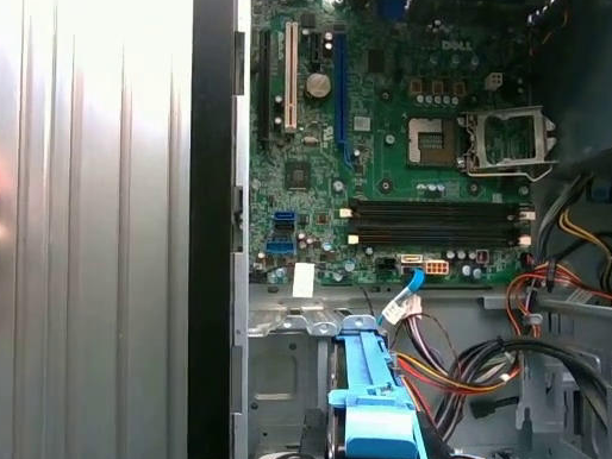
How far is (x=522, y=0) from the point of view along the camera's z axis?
0.361 meters

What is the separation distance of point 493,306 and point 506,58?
0.692ft

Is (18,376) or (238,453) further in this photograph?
(18,376)

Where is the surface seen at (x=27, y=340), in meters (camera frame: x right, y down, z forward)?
(-0.222, 0.090, 0.385)

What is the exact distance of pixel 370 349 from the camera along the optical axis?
0.197 m

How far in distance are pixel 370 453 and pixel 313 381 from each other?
0.282m

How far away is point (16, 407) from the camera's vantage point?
1.253 ft

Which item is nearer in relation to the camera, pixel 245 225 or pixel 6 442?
pixel 245 225

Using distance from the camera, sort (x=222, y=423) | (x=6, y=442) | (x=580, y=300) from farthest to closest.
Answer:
(x=6, y=442), (x=580, y=300), (x=222, y=423)

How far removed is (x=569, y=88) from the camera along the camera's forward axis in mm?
351

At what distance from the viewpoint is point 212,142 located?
0.225 meters

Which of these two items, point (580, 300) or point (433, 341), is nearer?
point (580, 300)

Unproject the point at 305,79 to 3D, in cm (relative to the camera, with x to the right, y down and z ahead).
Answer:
(0.0, -12.2, 38.9)

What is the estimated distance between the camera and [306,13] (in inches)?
15.54

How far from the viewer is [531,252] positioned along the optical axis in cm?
38.3

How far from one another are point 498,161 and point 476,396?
201 mm

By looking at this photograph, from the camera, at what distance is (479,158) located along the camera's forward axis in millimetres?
384

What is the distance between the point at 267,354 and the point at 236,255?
18.4cm

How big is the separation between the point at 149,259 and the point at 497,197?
294 mm

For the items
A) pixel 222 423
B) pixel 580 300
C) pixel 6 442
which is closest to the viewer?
pixel 222 423

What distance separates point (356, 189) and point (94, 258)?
221mm

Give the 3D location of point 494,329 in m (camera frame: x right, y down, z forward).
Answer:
(0.162, 0.086, 0.390)

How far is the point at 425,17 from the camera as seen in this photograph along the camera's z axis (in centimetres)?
39.5
